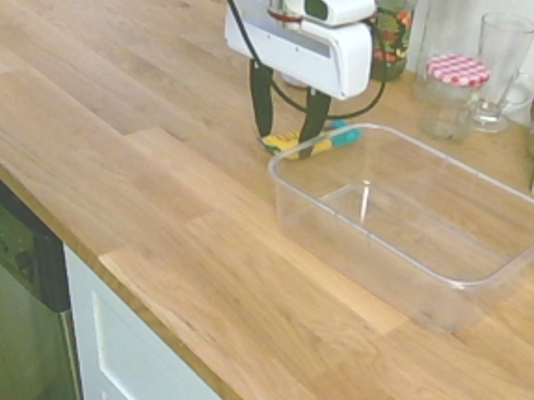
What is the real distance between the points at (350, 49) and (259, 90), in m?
0.166
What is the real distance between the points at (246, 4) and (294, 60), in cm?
9.1
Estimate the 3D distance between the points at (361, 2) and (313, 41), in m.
0.067
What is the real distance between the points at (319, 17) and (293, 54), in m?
0.075
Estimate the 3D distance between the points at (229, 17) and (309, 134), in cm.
16.8
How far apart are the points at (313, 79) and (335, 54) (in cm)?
4.7
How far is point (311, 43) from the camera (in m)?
0.778
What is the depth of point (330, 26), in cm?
73.0
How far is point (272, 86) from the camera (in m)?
0.879
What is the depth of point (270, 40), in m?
0.817
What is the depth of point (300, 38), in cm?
78.7
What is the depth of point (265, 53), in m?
0.831
